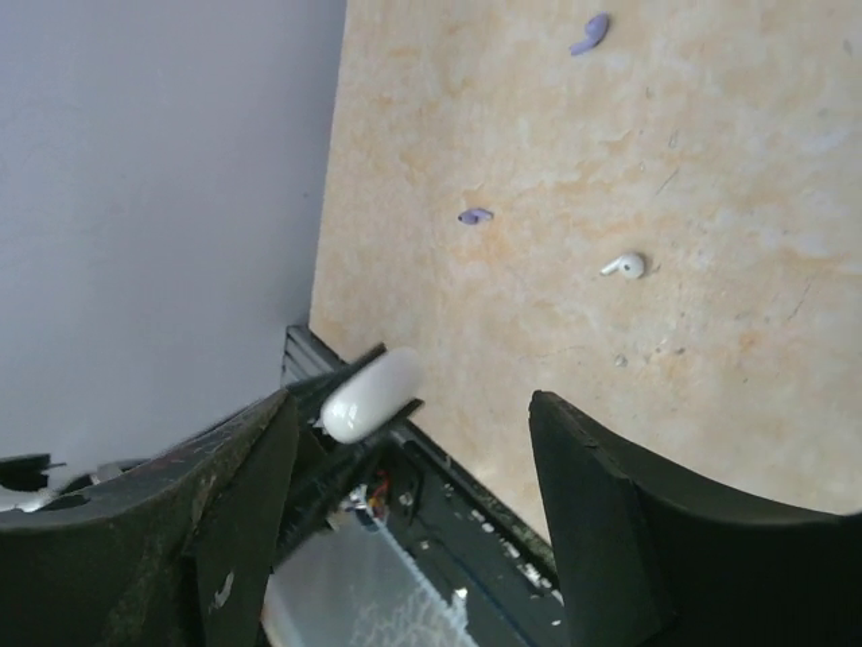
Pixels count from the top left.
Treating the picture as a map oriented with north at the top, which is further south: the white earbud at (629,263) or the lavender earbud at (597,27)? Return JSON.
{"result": "the white earbud"}
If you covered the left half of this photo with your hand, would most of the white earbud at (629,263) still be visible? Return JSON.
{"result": "yes"}
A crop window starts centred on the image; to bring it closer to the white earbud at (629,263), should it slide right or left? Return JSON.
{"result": "right"}
